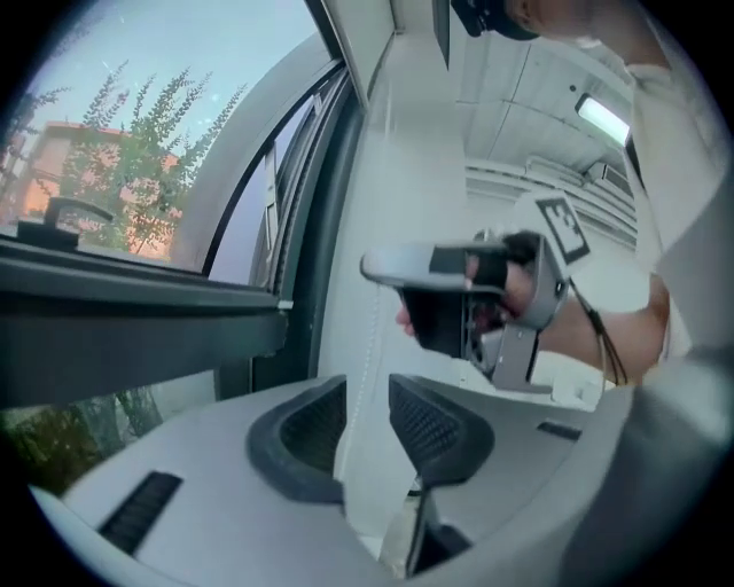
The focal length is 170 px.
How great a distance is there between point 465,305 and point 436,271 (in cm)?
5.6

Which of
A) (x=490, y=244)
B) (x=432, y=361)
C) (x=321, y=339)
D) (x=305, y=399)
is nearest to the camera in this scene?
(x=305, y=399)

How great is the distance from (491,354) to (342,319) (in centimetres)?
23.9

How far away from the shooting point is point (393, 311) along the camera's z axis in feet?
0.929

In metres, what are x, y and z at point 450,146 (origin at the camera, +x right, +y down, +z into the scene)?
(0.168, -0.299, 0.272)

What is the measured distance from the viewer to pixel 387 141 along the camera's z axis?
1.010 ft

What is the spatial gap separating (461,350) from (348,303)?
0.666ft

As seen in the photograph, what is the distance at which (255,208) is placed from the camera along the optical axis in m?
0.315

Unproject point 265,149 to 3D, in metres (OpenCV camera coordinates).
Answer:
(-0.237, -0.329, 0.296)

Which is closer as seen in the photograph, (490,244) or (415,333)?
(490,244)

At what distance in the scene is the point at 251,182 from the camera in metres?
0.321

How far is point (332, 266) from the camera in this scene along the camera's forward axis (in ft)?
1.023

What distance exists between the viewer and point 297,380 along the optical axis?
0.898 feet

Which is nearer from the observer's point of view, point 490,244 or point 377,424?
point 490,244

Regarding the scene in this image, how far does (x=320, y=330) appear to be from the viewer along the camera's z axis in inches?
11.46

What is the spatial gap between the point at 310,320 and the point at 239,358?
0.397 ft

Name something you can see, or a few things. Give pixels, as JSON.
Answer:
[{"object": "ceiling light", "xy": [602, 114]}, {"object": "reddish building", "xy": [51, 184]}]

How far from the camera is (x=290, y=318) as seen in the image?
0.928 ft
